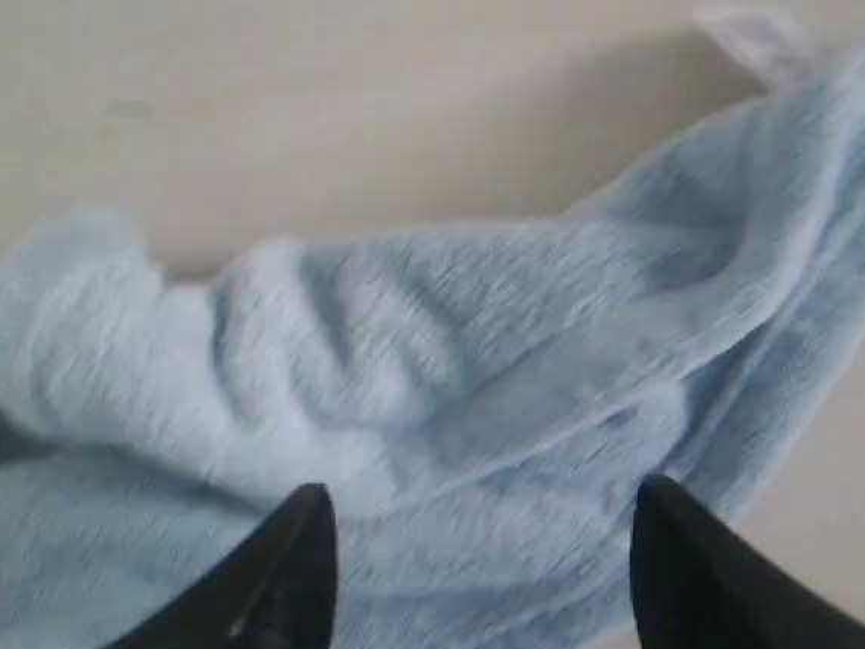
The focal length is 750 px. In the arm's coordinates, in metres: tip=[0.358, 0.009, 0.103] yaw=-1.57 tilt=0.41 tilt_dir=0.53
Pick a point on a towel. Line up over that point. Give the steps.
Towel: pixel (482, 381)
Spot straight below the gripper: (540, 452)
Offset right in the image ≈ -0.016 m
Offset up in the image ≈ 0.019 m
Image right, in the arm's axes = (cos(yaw), sin(yaw)) = (cos(-1.57), sin(-1.57)) = (0.001, -1.000)
Image up, in the arm's axes = (-sin(yaw), cos(yaw)) = (1.000, 0.001)
Move = offset right * image right + offset up * image up = -0.016 * (0.001, -1.000) + 0.019 * (1.000, 0.001) = (0.019, 0.016) m
Goal = tip + move = (0.358, 0.009) + (0.019, 0.016) = (0.377, 0.025) m
Length of the move = sqrt(0.019^2 + 0.016^2) = 0.025 m
Lined up before moving (within 0.02 m)? 0.025 >= 0.02, so no
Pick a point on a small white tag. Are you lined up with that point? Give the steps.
Small white tag: pixel (765, 38)
Spot straight below the gripper: (540, 452)
Offset right in the image ≈ 0.057 m
Offset up in the image ≈ 0.115 m
Image right, in the arm's axes = (cos(yaw), sin(yaw)) = (cos(-1.57), sin(-1.57)) = (0.001, -1.000)
Image up, in the arm's axes = (-sin(yaw), cos(yaw)) = (1.000, 0.001)
Move = offset right * image right + offset up * image up = 0.057 * (0.001, -1.000) + 0.115 * (1.000, 0.001) = (0.115, -0.057) m
Goal = tip + move = (0.358, 0.009) + (0.115, -0.057) = (0.473, -0.048) m
Length of the move = sqrt(0.115^2 + (-0.057)^2) = 0.128 m
Lined up (within 0.02 m)? 0.128 >= 0.02, so no
